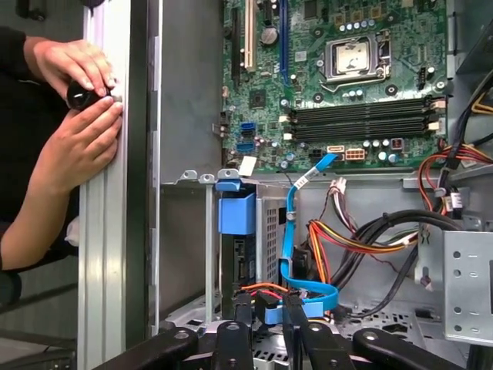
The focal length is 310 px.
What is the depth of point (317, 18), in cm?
34.7
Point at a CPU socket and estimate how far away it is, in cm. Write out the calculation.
Position in the image: (355, 61)
Edges: (320, 69), (390, 54)
Span in pixels = √((390 − 320)² + (69 − 54)²) = 72 px
Actual span ≈ 7.3 cm
Depth = focal length × actual span ÷ span in pixels = 310 × 7.3 ÷ 72 = 31.4 cm
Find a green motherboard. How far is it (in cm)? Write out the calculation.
Position in the image: (343, 77)
Edges: (223, 86), (446, 86)
Span in pixels = 446 − 223 = 223 px
Actual span ≈ 24.6 cm
Depth = focal length × actual span ÷ span in pixels = 310 × 24.6 ÷ 223 = 34.2 cm
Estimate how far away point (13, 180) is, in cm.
65.0
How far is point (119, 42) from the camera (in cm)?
48.4
